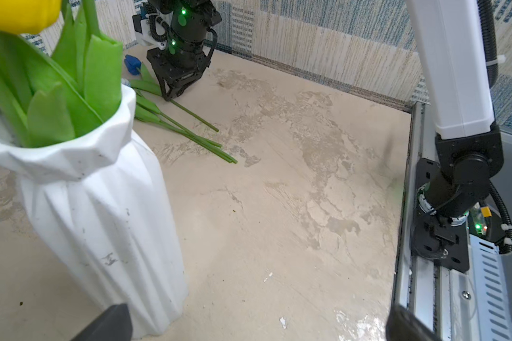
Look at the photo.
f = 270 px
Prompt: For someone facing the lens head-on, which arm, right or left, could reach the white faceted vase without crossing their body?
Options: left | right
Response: right

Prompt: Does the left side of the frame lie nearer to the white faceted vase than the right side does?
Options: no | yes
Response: yes

